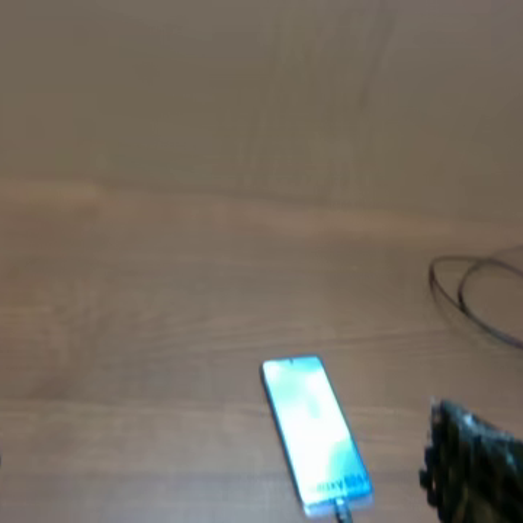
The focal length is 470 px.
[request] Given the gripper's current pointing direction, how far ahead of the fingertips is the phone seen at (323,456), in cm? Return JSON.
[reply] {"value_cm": 26.8}
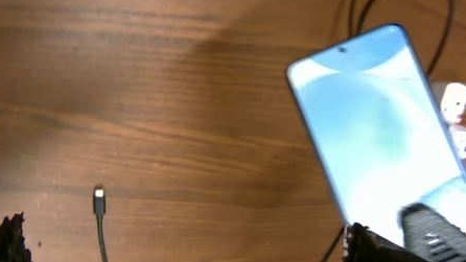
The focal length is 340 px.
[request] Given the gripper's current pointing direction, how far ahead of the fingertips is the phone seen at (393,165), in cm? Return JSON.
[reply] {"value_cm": 10.4}
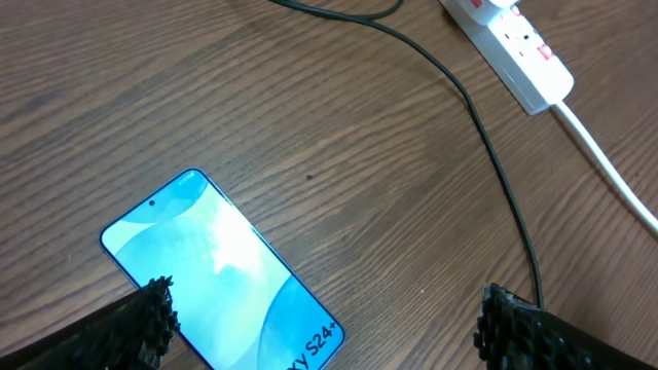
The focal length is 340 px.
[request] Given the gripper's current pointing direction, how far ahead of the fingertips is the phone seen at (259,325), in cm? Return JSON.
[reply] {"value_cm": 8.1}
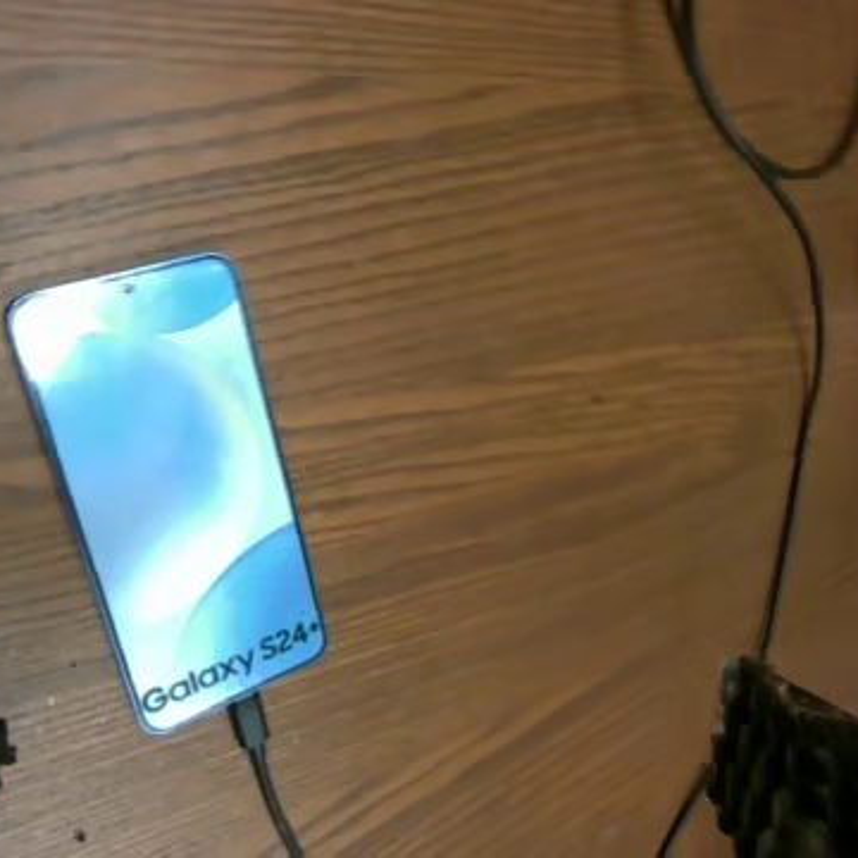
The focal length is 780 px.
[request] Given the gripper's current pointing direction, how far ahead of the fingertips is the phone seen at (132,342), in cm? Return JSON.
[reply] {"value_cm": 16.9}
